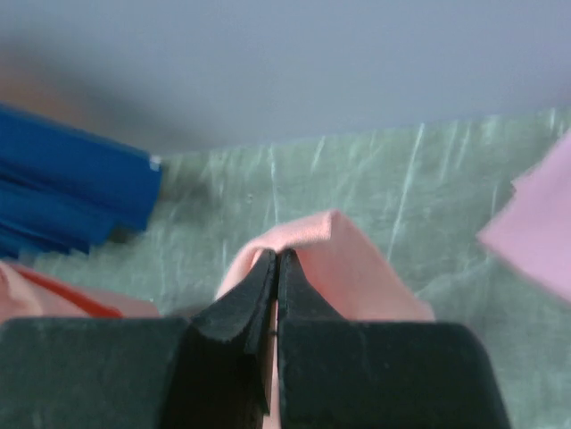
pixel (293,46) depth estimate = 15.4 in
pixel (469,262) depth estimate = 17.6 in
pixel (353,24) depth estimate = 14.0 in
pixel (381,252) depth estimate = 19.4 in
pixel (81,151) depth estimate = 17.5 in
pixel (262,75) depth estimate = 17.4 in
